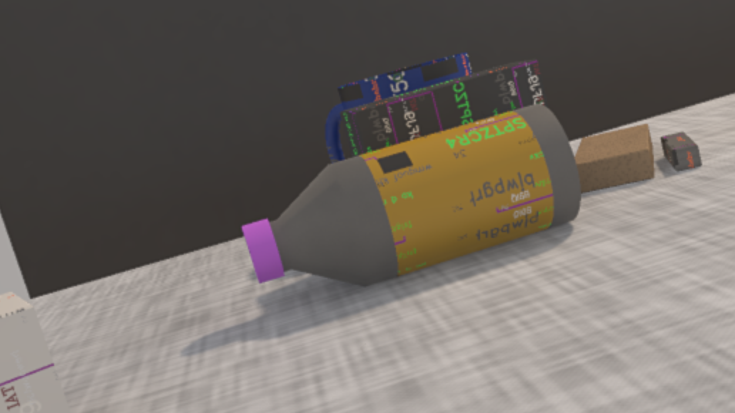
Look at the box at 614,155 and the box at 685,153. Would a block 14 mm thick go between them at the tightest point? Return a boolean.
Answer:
False
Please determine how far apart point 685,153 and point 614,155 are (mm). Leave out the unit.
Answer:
40
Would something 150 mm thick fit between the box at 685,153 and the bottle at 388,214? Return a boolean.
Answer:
False
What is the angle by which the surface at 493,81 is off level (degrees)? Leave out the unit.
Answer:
89
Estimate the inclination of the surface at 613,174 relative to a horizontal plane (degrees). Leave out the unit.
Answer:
90
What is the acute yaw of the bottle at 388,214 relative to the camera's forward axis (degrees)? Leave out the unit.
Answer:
81
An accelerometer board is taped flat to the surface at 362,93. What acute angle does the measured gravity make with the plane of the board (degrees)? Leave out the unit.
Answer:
0
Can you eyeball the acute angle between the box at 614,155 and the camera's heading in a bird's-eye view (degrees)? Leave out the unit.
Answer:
19
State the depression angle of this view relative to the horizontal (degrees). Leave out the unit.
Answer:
9
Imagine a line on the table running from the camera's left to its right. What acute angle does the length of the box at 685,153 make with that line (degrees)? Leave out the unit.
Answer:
79
